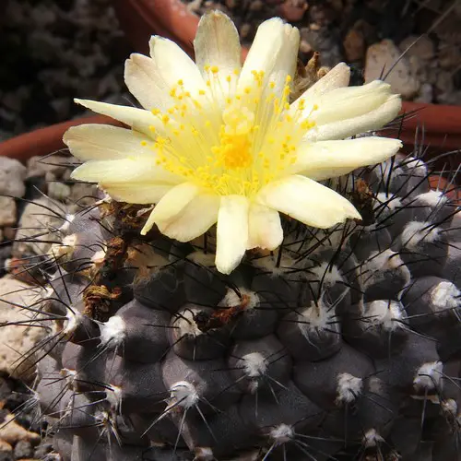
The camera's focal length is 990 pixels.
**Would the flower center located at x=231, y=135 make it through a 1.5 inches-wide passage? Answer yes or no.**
yes

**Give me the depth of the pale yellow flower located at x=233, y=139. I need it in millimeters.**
112 millimeters from the camera.

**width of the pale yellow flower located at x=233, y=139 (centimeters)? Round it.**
Somewhere near 4 centimeters.

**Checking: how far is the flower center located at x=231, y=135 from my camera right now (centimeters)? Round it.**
Maybe 11 centimeters.

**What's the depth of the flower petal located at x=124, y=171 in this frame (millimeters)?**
It's roughly 108 millimeters from the lens.

